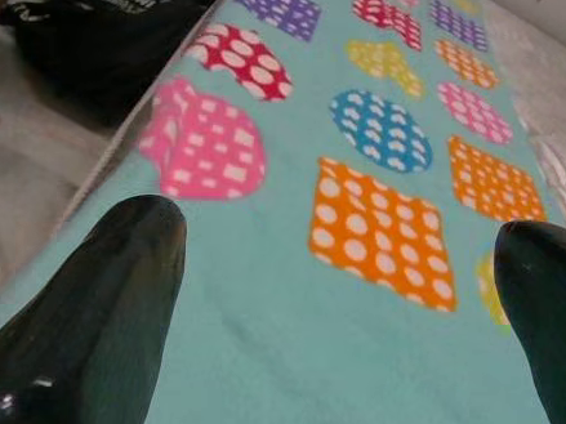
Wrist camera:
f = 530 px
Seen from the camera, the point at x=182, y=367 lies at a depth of 29.1 centimeters.
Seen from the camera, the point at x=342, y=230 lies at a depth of 43.0 centimeters.
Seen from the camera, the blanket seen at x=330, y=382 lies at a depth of 32.2 centimeters.
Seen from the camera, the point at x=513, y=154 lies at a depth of 70.6 centimeters.
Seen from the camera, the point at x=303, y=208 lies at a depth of 42.8 centimeters.
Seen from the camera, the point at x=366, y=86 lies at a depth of 63.7 centimeters.
